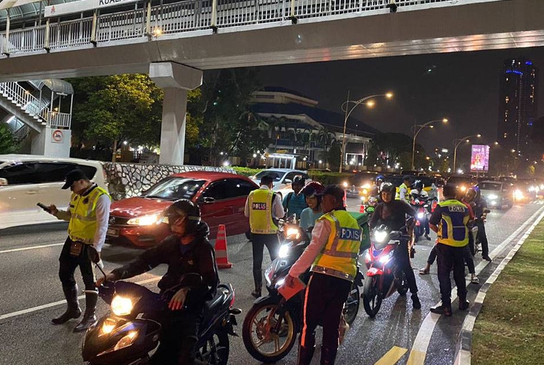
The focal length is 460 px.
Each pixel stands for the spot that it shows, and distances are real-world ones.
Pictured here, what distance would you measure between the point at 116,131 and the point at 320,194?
80.7ft

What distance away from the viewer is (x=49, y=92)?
3040 cm

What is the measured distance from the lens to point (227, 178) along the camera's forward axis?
10152 mm

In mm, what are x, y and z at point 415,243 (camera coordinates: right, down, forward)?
(3728, 1576, 11963)

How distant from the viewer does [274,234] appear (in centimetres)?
630

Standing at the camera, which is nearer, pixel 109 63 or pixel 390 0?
pixel 390 0

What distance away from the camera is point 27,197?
32.1 ft

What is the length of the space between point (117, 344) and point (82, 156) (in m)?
35.0

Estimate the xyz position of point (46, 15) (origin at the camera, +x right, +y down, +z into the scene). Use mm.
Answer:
(-9348, -6931, 18766)

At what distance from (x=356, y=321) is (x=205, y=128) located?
3479 cm

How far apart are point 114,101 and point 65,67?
24.8 feet

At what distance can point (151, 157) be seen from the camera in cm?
4076

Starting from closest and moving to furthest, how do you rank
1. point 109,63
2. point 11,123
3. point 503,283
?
point 503,283
point 109,63
point 11,123

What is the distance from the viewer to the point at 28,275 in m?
6.94

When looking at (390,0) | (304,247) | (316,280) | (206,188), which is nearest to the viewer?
(316,280)

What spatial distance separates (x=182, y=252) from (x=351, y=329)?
297 cm

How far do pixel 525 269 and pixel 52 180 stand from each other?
10.2m

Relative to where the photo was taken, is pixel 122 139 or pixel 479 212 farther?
pixel 122 139

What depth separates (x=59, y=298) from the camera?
19.5 feet

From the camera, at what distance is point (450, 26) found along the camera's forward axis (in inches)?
462

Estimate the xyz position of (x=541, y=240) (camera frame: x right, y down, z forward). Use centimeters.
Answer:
(755, 163, 1288)

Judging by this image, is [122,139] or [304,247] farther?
[122,139]

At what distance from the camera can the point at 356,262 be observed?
166 inches
